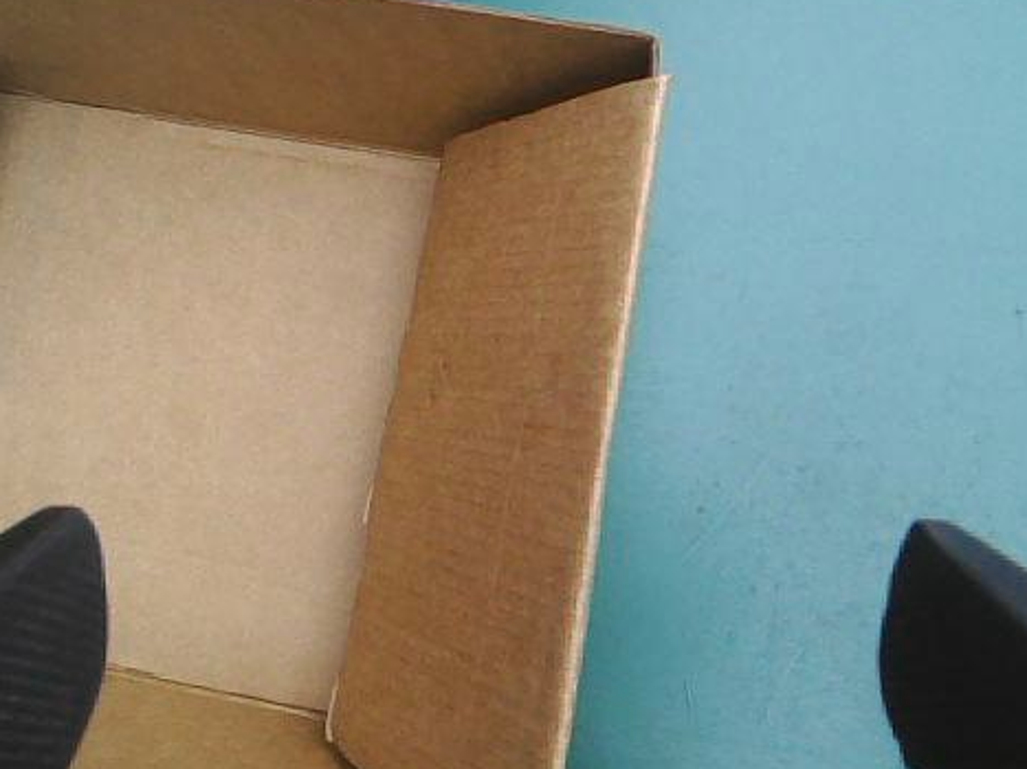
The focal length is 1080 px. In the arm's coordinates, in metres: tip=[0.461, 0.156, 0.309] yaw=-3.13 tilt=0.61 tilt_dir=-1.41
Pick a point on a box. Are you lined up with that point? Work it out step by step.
Box: at (513, 442)
Spot straight below the gripper: (542, 583)
Offset right in the image ≈ -0.009 m
Offset up in the image ≈ 0.032 m
Image right, in the arm's axes = (cos(yaw), sin(yaw)) = (cos(-3.13), sin(-3.13)) = (-1.000, -0.012)
Image up, in the arm's axes = (-sin(yaw), cos(yaw)) = (0.012, -1.000)
Move = offset right × image right + offset up × image up = -0.009 × (-1.000, -0.012) + 0.032 × (0.012, -1.000) = (0.009, -0.032) m
Goal = tip + move = (0.461, 0.156) + (0.009, -0.032) = (0.470, 0.124) m
Length of the move = √(0.009² + (-0.032)²) = 0.033 m
Lined up (within 0.02 m)? 0.033 ≥ 0.02, so no
